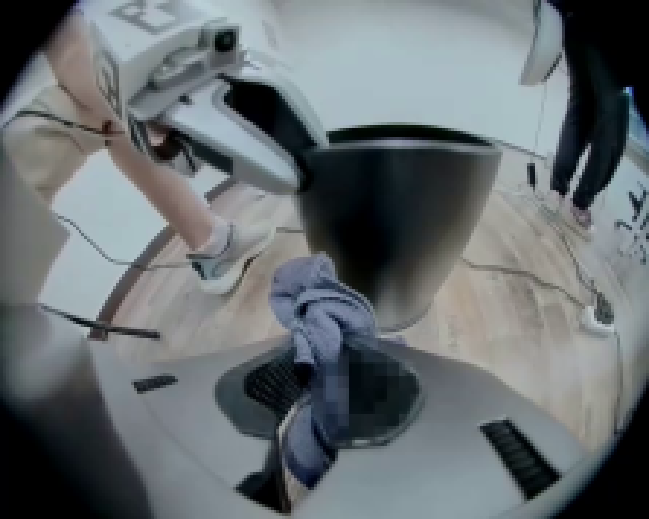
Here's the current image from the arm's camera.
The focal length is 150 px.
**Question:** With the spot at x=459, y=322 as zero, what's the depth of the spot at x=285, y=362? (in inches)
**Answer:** -5.1 in

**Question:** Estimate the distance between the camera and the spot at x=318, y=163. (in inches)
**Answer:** 3.3 in

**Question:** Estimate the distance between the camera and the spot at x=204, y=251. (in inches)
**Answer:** 10.8 in

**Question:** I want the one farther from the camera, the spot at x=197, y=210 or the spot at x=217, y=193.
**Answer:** The spot at x=217, y=193

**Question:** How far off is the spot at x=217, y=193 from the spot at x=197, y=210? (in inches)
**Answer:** 43.2 in

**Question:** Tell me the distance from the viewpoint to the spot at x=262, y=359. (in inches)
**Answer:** 2.4 in

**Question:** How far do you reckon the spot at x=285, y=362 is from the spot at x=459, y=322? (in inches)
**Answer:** 11.6 in

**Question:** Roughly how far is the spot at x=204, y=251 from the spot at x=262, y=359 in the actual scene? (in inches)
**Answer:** 12.3 in

